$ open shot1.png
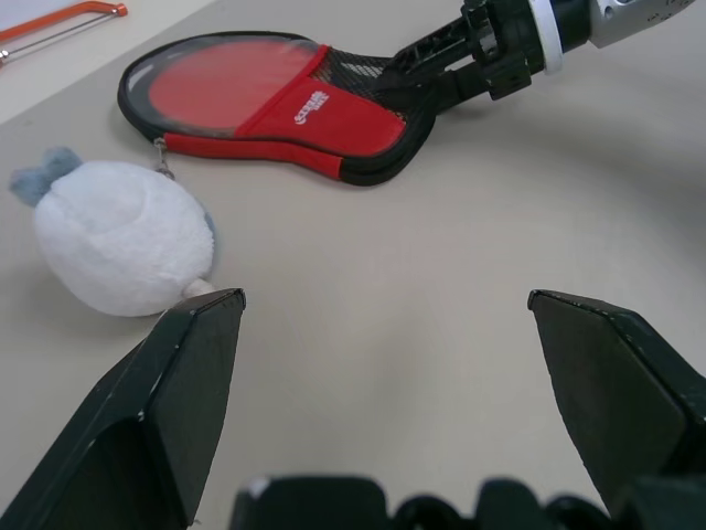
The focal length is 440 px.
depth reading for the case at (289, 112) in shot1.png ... 31.7cm
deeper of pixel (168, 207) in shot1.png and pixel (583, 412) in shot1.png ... pixel (168, 207) in shot1.png
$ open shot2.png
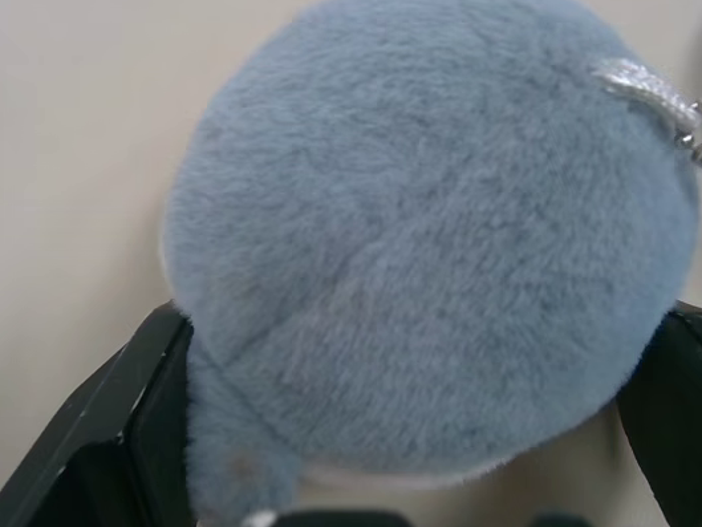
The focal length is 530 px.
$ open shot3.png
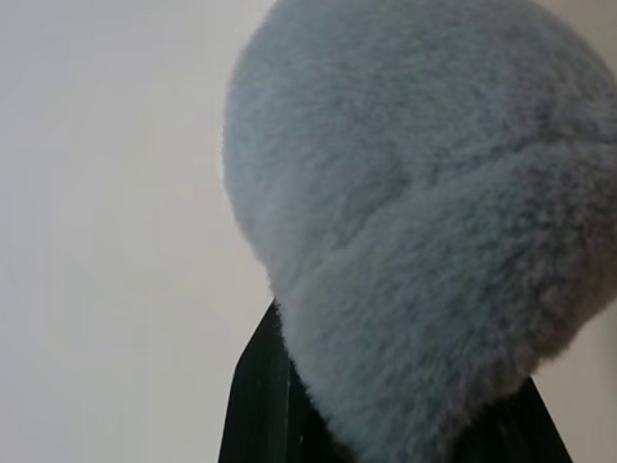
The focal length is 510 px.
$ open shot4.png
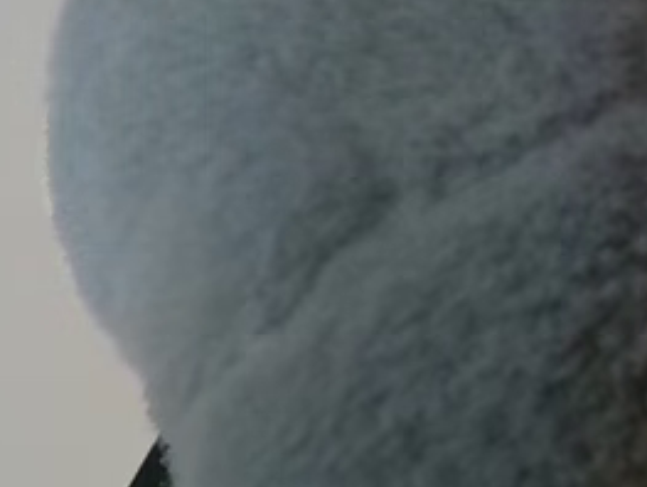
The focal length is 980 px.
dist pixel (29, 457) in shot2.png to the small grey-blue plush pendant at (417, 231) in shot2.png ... 5.2cm
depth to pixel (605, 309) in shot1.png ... 7.9cm
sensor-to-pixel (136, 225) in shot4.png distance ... 6.5cm
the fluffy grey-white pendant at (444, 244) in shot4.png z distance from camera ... 5.8cm
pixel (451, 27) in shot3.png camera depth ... 6.4cm
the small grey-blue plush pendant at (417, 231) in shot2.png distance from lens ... 6.5cm
